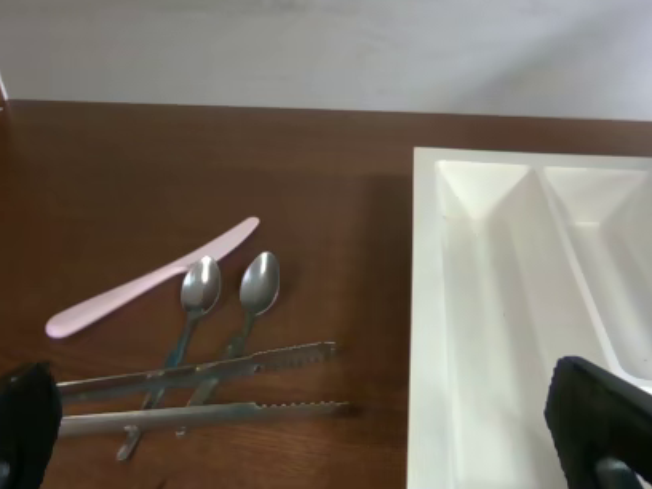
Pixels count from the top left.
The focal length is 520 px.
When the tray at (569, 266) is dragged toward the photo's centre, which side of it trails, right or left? Right.
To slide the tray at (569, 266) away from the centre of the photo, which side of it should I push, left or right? Left.
